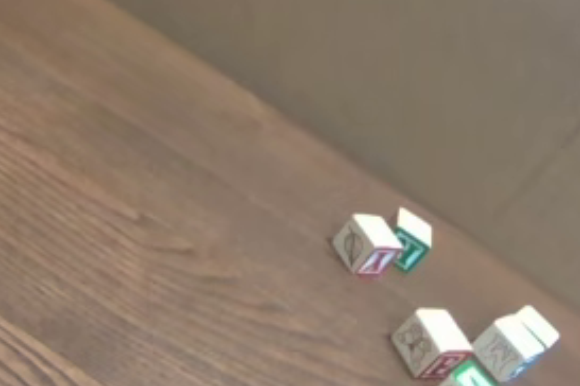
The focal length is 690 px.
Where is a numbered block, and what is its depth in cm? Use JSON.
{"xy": [364, 242], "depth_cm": 47.1}
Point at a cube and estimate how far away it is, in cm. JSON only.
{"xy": [430, 342], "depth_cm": 41.2}
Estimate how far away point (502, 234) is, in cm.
62.7
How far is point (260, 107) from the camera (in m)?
0.628
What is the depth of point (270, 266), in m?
0.435
